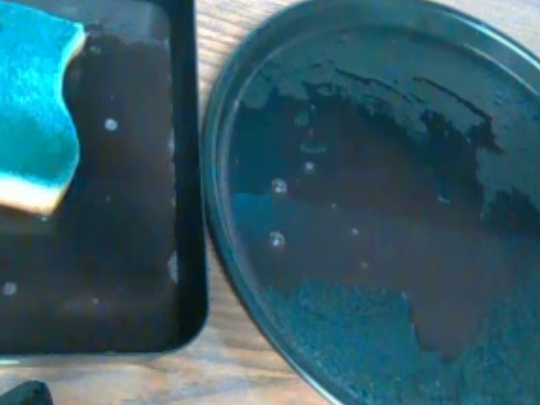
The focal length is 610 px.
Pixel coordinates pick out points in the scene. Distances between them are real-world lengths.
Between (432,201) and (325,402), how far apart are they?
0.537 feet

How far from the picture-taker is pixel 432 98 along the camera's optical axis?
0.473 metres

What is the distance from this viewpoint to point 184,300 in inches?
13.19

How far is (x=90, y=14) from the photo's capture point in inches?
16.11

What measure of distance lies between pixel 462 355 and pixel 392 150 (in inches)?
5.89

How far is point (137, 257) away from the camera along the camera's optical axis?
34.1 centimetres

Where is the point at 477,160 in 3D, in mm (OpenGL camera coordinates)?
(159, 32, -457)

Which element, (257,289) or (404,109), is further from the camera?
(404,109)

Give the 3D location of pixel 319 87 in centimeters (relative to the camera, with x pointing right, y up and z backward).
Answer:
(3.7, 8.4, -44.1)

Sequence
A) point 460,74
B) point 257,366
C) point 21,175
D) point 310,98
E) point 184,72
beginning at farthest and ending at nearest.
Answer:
1. point 460,74
2. point 310,98
3. point 184,72
4. point 257,366
5. point 21,175

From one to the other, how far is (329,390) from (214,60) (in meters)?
0.235

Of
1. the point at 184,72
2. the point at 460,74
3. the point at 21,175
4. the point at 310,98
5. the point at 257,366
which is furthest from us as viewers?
the point at 460,74

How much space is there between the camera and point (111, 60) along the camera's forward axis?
0.397 m

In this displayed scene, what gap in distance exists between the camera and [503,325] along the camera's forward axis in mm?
393

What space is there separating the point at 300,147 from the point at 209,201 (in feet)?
0.292

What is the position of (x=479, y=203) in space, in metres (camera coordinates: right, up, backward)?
(0.154, -0.001, -0.438)

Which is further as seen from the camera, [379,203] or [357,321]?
[379,203]

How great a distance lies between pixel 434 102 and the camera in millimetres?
472

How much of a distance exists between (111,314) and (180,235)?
0.192 feet

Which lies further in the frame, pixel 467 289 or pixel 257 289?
pixel 467 289

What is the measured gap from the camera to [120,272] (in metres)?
0.334

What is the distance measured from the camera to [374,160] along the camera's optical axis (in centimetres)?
42.5

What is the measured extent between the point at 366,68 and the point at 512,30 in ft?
0.612
